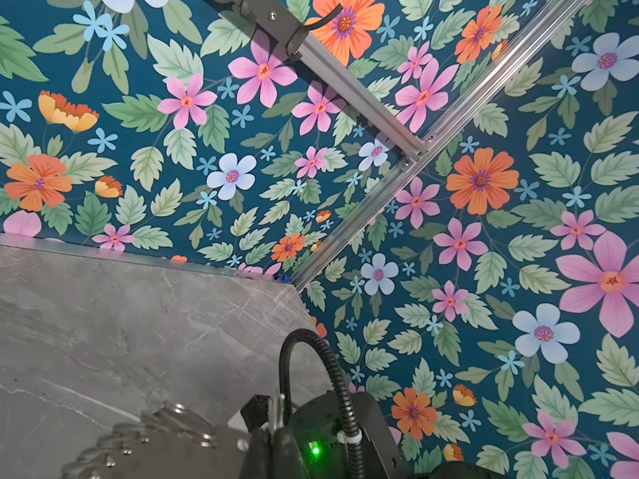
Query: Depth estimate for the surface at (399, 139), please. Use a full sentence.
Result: Along the camera's viewing axis, the surface at (399, 139) is 0.694 meters out.
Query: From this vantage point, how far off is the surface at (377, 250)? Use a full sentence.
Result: The distance between the camera and the surface at (377, 250) comes out to 0.827 meters.
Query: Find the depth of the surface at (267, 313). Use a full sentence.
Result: Relative to the camera, the surface at (267, 313) sits at a depth of 0.702 meters.
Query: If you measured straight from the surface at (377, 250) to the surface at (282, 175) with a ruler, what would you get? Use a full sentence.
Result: The distance separating the surface at (377, 250) and the surface at (282, 175) is roughly 0.300 meters.
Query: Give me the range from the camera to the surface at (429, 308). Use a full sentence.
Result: The range from the camera to the surface at (429, 308) is 0.743 meters.
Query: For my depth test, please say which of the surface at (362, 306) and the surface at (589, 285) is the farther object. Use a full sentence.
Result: Looking at the surface at (362, 306) and the surface at (589, 285), the one further back is the surface at (362, 306).
